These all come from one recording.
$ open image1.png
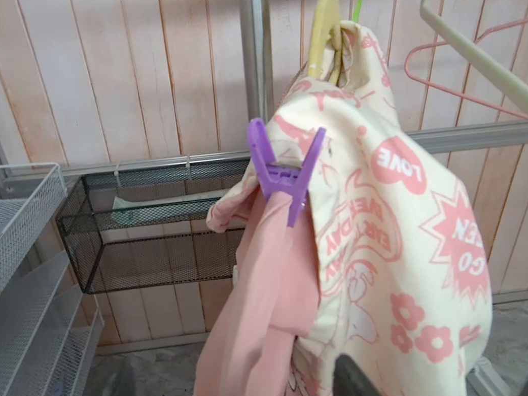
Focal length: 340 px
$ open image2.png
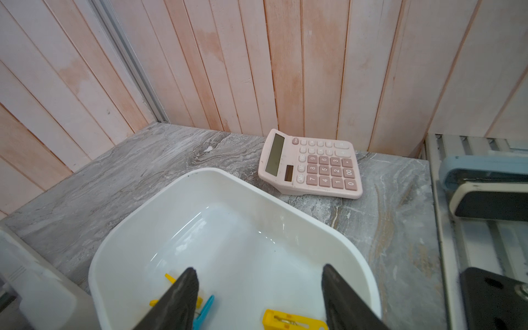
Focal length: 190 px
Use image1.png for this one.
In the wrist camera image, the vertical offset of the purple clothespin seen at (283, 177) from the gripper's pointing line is 1 inch up.
